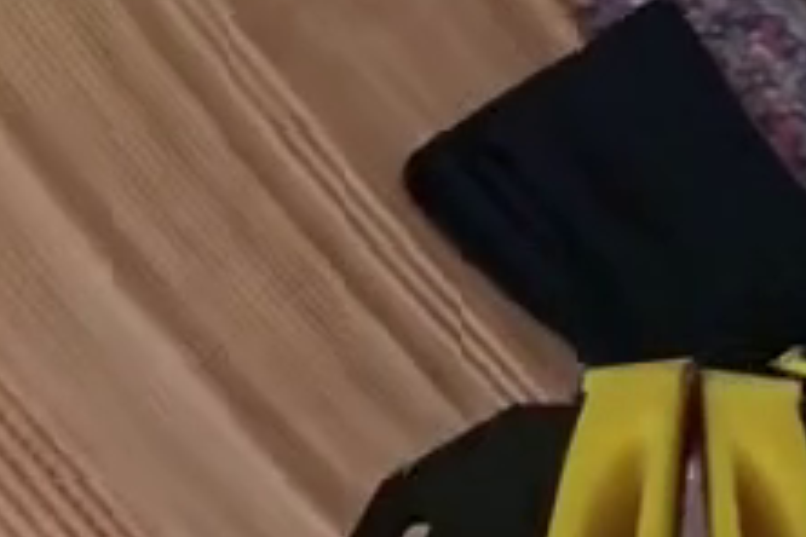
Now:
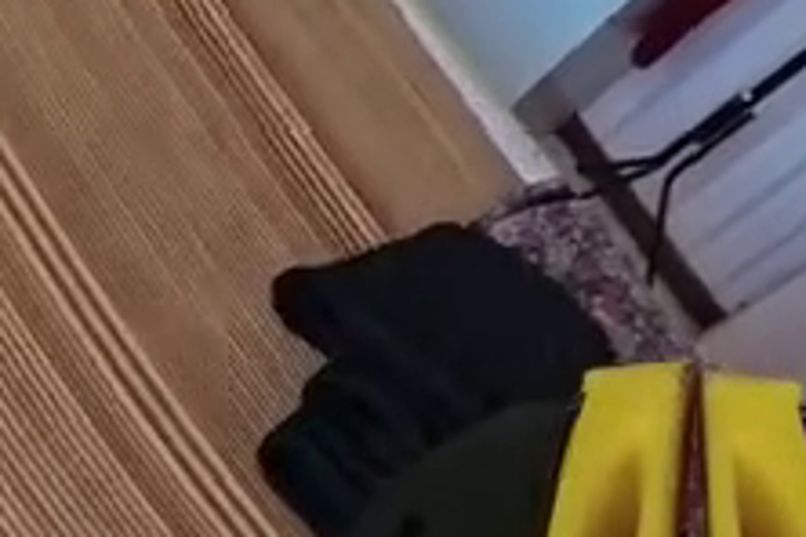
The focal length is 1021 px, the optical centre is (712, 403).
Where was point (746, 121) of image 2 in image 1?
out of view
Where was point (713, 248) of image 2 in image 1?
out of view
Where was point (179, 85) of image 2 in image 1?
out of view
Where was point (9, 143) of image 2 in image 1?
out of view
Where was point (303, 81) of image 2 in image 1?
out of view
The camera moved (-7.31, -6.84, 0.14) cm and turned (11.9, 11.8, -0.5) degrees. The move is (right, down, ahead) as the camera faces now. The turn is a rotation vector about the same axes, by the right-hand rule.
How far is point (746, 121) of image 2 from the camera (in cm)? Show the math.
Match in image 1: out of view, so can't triangulate
Depth by eye ~ 321.9 cm
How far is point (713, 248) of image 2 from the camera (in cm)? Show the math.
Match in image 1: out of view, so can't triangulate
Depth by eye ~ 343.1 cm
